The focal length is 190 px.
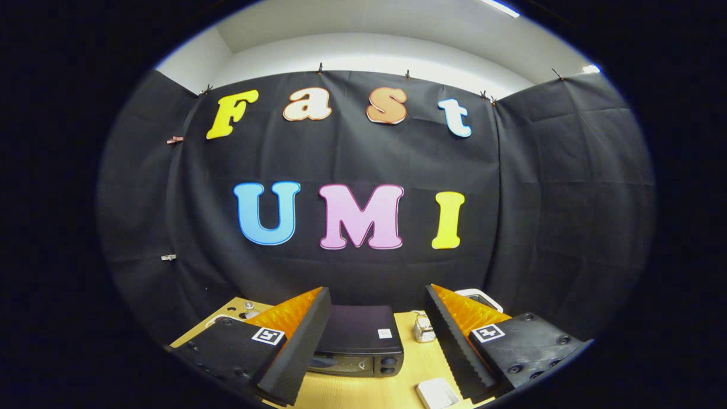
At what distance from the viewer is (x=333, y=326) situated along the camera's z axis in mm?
366

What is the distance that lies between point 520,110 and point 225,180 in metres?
1.692

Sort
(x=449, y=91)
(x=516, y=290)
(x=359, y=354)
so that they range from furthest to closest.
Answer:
(x=449, y=91)
(x=516, y=290)
(x=359, y=354)

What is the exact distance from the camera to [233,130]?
2.566 feet

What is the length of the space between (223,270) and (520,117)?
1882 mm

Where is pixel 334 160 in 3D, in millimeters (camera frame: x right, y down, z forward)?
(-130, -224, 828)

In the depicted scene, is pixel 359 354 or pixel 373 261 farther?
pixel 373 261

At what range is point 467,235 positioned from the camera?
87.3 centimetres

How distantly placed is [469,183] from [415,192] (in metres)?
0.316

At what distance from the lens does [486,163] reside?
0.908m

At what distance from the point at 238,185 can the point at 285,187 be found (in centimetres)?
25.4

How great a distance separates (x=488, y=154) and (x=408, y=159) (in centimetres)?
51.4

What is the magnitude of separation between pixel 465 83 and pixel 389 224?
4.117 ft

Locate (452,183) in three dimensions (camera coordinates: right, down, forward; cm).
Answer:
(43.4, -12.0, 87.5)

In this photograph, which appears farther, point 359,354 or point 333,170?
point 333,170

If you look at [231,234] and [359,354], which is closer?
[359,354]

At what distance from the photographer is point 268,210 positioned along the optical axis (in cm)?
79.6

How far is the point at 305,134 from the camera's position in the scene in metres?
0.820

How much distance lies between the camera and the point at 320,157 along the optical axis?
82.4 centimetres

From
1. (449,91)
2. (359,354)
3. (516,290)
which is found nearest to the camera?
(359,354)

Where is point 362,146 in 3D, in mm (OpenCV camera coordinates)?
(-6, -298, 833)

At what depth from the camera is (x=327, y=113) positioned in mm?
831

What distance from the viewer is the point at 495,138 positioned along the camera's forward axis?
0.914 meters
